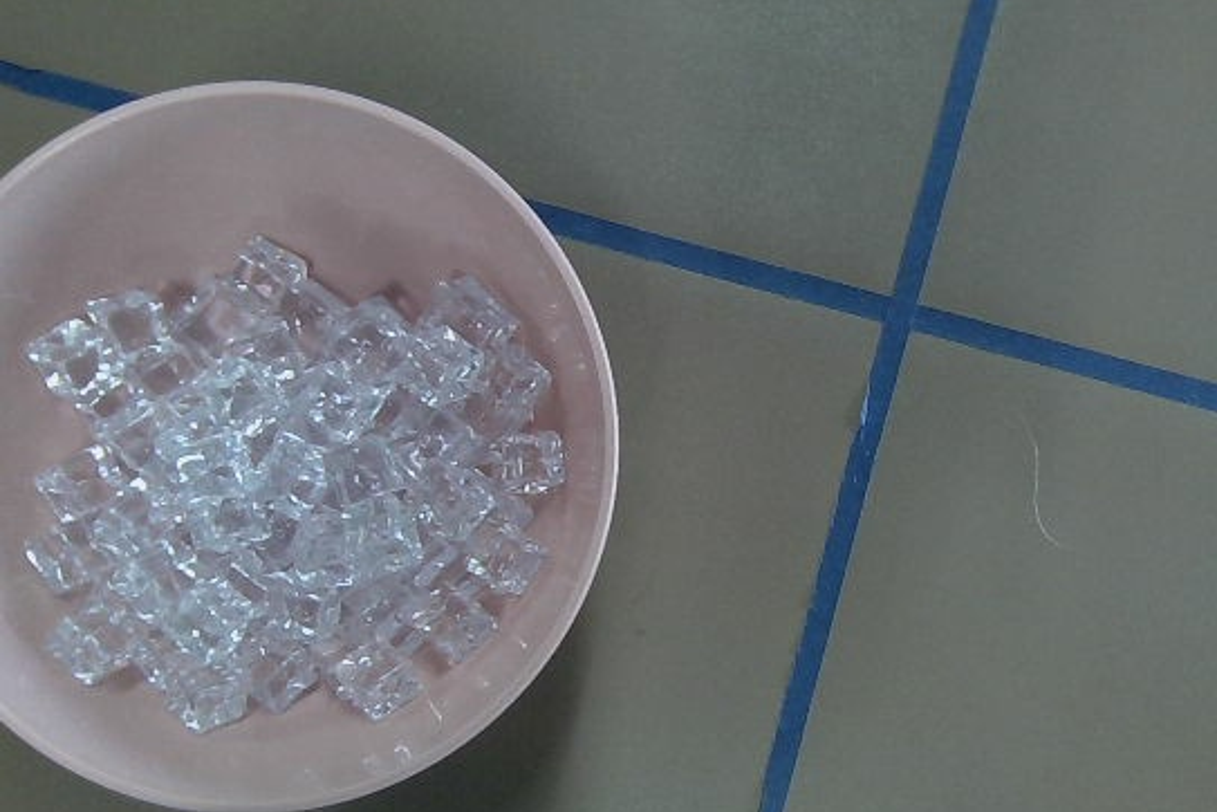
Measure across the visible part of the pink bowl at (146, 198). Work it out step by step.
Real size: about 19.8 cm
Edge pixels: (309, 88), (309, 806)
Size in pixels = 806 - 88 = 718 px
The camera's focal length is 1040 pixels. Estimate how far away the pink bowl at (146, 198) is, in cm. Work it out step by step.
Depth = focal length * real size / size in pixels = 1040 * 19.8 / 718 = 28.7 cm
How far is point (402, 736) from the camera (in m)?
0.31
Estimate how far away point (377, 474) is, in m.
0.33
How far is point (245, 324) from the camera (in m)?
0.35
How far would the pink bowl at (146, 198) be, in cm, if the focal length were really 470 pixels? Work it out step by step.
Depth = focal length * real size / size in pixels = 470 * 19.8 / 718 = 13.0 cm
